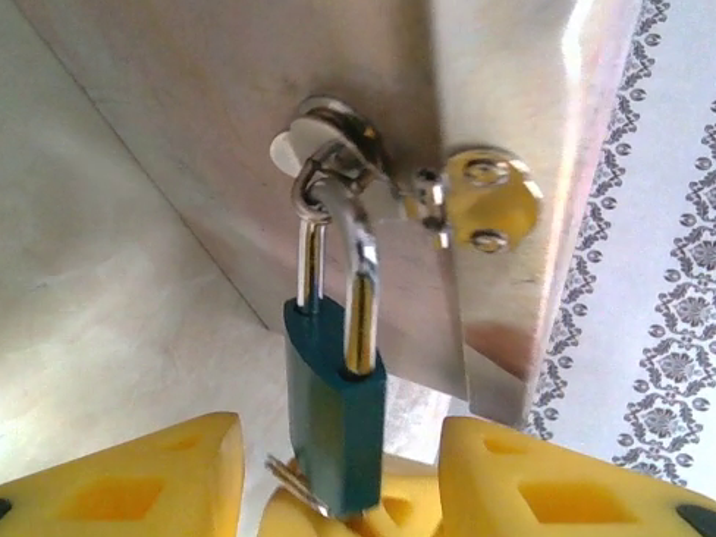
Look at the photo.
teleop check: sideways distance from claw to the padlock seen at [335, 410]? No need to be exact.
left 1 millimeter

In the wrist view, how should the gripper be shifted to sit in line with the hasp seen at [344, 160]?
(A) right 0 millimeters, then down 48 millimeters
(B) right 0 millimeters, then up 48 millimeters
B

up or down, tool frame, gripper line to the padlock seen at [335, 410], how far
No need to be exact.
up 14 millimeters

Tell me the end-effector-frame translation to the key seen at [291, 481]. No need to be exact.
left 9 millimeters, then down 11 millimeters, then forward 2 millimeters

